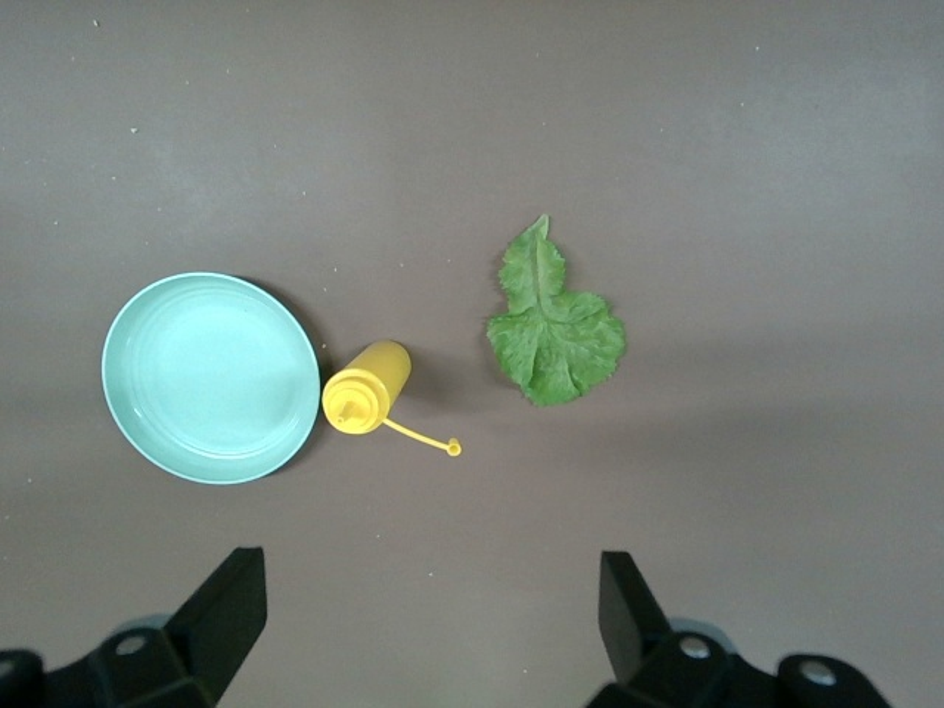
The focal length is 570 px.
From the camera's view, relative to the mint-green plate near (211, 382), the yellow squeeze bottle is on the right.
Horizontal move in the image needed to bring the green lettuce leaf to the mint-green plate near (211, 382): left.
